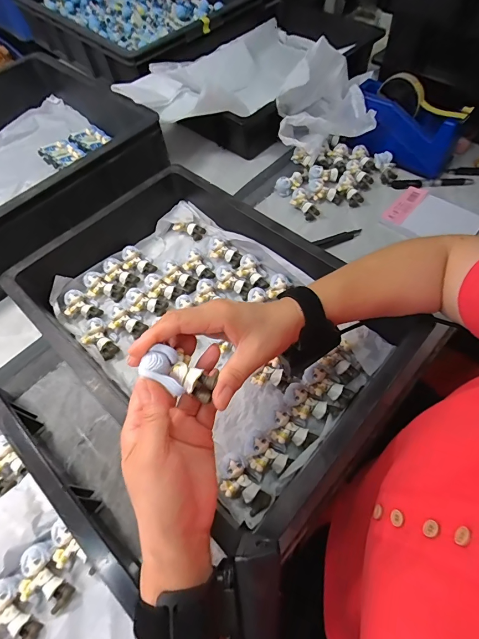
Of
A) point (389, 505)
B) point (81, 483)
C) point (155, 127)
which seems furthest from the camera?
point (155, 127)

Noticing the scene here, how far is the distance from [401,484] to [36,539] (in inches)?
13.91

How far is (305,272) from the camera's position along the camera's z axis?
1.518 ft

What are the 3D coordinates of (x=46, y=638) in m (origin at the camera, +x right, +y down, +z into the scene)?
(-0.173, 0.286, 0.318)

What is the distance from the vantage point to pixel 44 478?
1.050 feet

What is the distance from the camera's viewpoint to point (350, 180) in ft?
1.836

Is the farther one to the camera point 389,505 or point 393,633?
point 389,505

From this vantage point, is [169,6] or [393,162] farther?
[169,6]

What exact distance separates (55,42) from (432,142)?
93.0 centimetres

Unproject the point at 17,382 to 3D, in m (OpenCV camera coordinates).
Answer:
(-0.298, 0.084, 0.464)

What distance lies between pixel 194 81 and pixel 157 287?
0.472 m

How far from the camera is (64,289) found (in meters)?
0.496

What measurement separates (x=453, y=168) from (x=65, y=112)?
2.570ft

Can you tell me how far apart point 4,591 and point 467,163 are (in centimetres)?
80.6

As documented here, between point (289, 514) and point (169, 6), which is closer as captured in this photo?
point (289, 514)

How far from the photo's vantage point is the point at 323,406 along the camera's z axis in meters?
0.394

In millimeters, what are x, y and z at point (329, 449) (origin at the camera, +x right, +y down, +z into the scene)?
(81, 117, 309)

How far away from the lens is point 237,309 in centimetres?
29.0

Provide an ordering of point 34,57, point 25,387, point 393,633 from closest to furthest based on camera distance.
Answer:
1. point 393,633
2. point 25,387
3. point 34,57

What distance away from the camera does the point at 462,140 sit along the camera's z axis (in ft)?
1.770

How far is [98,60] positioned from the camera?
0.759 meters

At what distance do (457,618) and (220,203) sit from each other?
497 millimetres

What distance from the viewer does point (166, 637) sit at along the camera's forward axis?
20.6 centimetres
